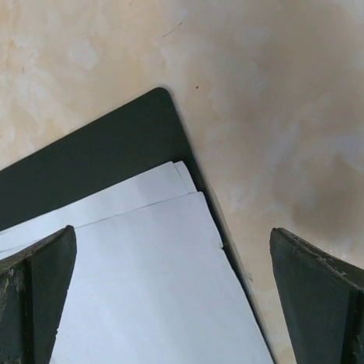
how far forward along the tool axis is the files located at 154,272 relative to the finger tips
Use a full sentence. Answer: The approach-axis offset between the TCP and the files located at 154,272 is 0.5 inches.
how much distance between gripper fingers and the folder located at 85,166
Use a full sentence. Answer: The gap between the jaw tips and the folder located at 85,166 is about 3.4 inches.
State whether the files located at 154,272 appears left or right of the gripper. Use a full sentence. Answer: The lateral correction needed for the files located at 154,272 is to the left.
